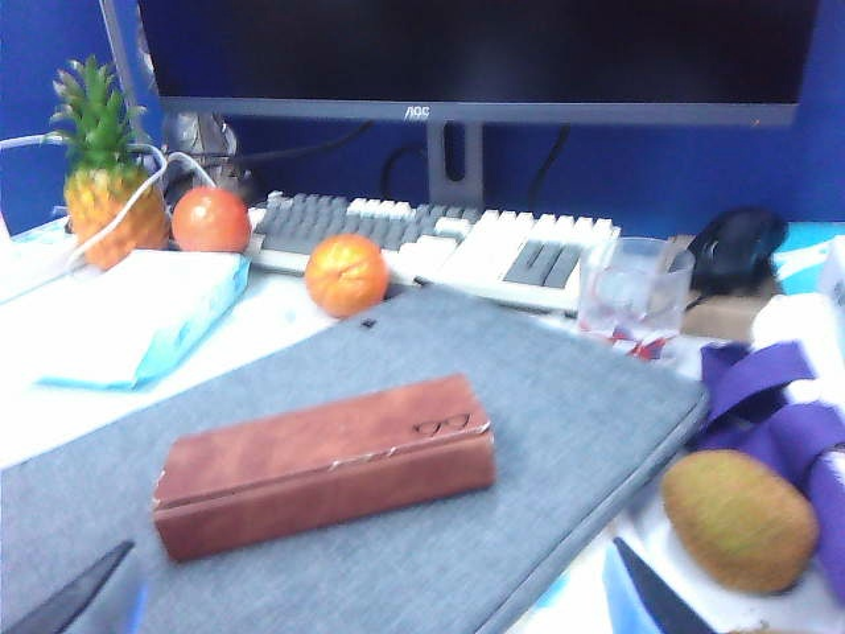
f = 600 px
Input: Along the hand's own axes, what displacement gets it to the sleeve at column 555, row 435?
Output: right 7.6 centimetres / down 15.5 centimetres / forward 19.5 centimetres
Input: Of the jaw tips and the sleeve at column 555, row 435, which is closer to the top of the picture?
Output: the sleeve at column 555, row 435
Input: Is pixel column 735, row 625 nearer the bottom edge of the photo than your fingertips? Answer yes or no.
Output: yes
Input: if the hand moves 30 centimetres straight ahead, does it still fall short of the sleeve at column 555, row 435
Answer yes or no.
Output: no
